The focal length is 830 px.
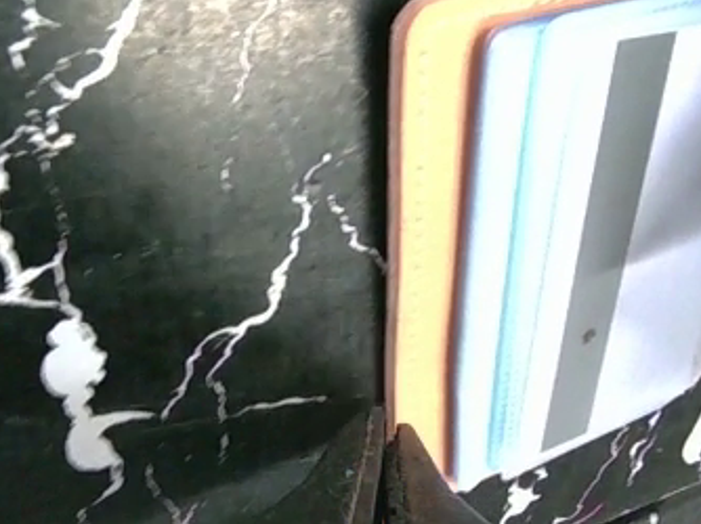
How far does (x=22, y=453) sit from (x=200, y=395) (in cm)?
2.8

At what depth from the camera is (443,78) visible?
0.389ft

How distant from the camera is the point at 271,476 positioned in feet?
0.49

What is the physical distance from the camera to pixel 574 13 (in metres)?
0.12

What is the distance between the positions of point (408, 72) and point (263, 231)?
3.1 cm

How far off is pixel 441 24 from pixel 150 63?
0.04 meters

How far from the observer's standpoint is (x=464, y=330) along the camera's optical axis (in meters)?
0.14

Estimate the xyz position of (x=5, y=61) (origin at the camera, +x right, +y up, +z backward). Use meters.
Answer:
(-0.039, 0.023, -0.097)

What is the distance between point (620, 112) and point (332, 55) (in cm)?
5.0

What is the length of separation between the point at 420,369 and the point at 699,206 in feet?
0.21

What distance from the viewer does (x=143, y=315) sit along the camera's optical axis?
12.1cm

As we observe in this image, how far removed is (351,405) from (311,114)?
0.187 ft

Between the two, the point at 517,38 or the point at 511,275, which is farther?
the point at 511,275

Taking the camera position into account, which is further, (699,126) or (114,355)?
(699,126)

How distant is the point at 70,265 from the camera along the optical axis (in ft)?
0.37

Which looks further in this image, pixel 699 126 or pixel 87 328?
pixel 699 126

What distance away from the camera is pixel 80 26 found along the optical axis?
0.10m

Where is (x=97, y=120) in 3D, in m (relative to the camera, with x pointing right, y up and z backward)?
(-0.031, 0.017, -0.105)

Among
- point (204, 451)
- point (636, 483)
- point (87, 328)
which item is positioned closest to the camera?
point (87, 328)

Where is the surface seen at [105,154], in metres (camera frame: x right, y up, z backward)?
(-0.031, 0.014, -0.108)

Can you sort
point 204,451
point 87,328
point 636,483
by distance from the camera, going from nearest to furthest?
point 87,328 → point 204,451 → point 636,483

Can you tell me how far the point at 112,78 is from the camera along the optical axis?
0.340 ft

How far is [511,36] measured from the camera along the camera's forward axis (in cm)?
11.8
